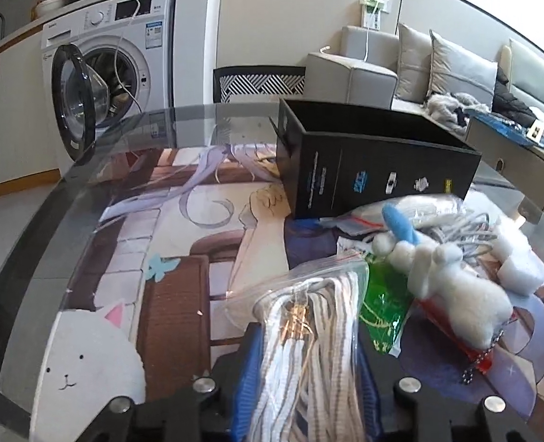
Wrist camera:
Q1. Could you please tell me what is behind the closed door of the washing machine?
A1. The washing machine's door is actually open.

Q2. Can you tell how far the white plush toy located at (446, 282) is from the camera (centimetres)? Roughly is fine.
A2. 13 centimetres.

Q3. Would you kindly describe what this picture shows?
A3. A gripper is over a table with a cartoon-printed covering, near a clear plastic bag with white contents, a box, a green packet and some soft toys, with a washing machine and a seating area behind.

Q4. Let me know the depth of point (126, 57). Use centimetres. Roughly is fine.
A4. 91 centimetres.

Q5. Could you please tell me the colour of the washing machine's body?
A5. White

